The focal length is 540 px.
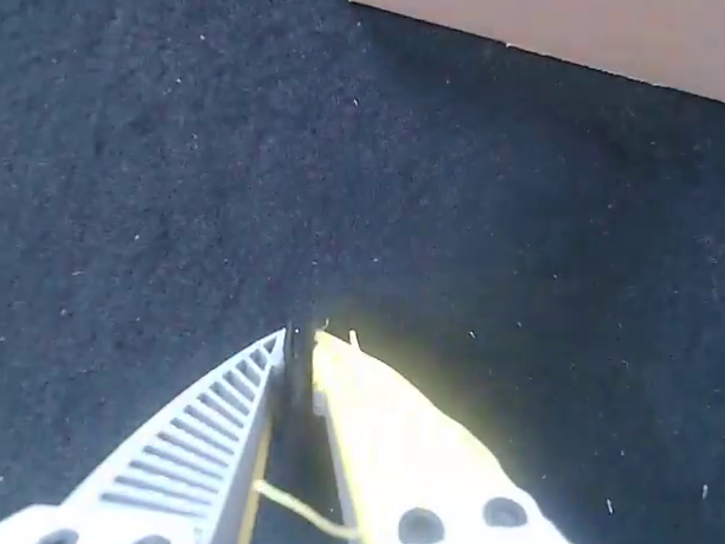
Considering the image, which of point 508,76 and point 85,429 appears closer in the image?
point 85,429

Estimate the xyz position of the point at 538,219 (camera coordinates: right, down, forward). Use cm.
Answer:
(4.9, -1.5, 15.2)

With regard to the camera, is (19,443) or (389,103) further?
(389,103)

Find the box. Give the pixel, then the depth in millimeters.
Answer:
(575,26), 142 millimeters

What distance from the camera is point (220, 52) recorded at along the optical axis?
0.155 metres

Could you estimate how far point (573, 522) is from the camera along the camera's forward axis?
0.140 m

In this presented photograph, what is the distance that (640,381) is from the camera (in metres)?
0.152

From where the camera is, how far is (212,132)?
151 millimetres

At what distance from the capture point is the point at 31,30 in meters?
0.153

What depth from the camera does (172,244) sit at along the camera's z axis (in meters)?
0.145

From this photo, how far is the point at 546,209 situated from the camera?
155mm

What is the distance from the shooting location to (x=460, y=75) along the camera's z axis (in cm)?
16.0

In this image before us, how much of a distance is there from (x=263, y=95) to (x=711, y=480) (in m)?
0.164

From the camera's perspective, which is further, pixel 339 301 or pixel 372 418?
pixel 339 301

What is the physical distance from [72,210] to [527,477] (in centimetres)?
14.0

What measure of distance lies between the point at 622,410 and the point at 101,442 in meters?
0.138

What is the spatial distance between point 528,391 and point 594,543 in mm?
40

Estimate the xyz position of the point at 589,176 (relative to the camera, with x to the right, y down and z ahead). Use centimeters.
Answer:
(6.6, -2.8, 16.0)
